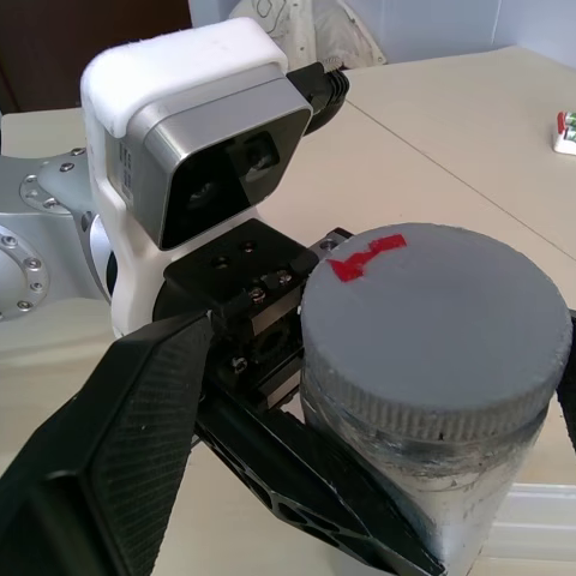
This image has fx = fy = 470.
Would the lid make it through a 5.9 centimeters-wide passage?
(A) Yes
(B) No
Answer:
(A)
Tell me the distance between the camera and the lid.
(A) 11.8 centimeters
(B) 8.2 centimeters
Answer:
(B)
